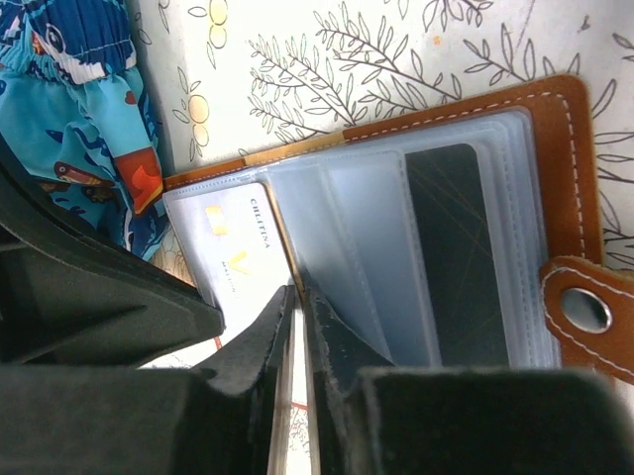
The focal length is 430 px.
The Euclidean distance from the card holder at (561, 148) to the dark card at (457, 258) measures 3 cm.
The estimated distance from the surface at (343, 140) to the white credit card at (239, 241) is 6 cm.
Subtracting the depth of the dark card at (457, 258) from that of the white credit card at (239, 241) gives 5 cm.
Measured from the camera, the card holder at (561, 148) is 9 cm away.
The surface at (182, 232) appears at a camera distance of 17 cm.
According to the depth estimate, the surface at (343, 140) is 13 cm from the camera.
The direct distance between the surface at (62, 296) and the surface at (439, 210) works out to 13 cm.
